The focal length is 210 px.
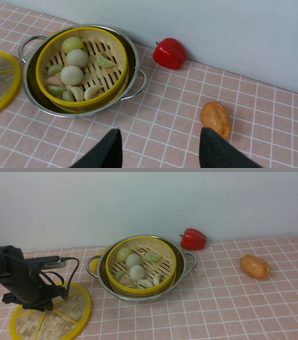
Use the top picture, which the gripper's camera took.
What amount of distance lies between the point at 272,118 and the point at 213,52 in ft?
0.754

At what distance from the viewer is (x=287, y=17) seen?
0.433 metres

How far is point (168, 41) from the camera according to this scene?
0.587 m

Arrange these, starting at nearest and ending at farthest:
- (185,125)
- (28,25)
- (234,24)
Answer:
(234,24) < (185,125) < (28,25)

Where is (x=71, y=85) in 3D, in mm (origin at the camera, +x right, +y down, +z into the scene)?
(-189, 3, 529)

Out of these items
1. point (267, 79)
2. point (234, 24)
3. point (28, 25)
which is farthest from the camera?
point (28, 25)

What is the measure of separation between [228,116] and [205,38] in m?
0.211

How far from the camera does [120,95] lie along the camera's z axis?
0.499 metres

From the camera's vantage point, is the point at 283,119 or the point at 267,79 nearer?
the point at 283,119

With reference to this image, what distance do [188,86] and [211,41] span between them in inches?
5.19

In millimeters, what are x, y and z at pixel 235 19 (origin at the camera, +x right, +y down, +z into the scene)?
(195, -146, 482)

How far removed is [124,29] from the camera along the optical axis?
0.651 metres

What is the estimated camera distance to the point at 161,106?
56.2 centimetres

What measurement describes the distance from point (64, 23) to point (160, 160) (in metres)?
0.543

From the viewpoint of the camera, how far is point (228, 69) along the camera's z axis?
623mm

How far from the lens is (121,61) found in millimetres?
564

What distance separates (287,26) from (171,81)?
0.300 meters

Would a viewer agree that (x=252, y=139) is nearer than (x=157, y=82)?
Yes

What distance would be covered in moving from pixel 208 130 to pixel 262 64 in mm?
532

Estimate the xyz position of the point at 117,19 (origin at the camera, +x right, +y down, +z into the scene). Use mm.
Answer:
(-91, -188, 625)

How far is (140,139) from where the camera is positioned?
518mm

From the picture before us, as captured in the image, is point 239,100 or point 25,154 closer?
point 25,154

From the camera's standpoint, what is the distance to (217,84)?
0.598 meters
